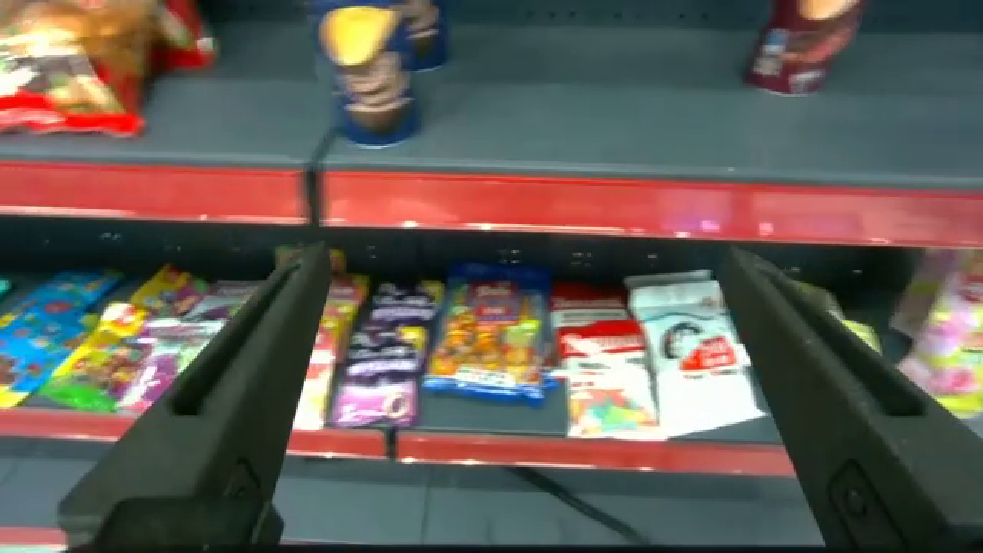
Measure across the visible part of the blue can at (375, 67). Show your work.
Actual size ~ 5.7 cm
Endpoints: (330, 77), (410, 60)
Size in pixels = sqrt((410 - 330)**2 + (77 - 60)**2) = 82 px
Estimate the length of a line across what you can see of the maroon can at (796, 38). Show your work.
Actual size ~ 6.1 cm
Endpoints: (765, 27), (837, 53)
Size in pixels = sqrt((837 - 765)**2 + (53 - 27)**2) = 77 px
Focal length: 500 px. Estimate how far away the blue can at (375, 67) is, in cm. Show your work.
Depth = focal length * actual size / size in pixels = 500 * 5.7 / 82 = 34.8 cm
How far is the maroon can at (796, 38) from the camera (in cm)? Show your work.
Depth = focal length * actual size / size in pixels = 500 * 6.1 / 77 = 39.6 cm
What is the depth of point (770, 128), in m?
0.398
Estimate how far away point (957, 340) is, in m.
0.617
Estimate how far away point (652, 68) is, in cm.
47.9
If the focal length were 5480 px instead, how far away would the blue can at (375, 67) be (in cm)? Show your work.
Depth = focal length * actual size / size in pixels = 5480 * 5.7 / 82 = 380.9 cm
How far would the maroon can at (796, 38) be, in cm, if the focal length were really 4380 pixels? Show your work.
Depth = focal length * actual size / size in pixels = 4380 * 6.1 / 77 = 347.0 cm
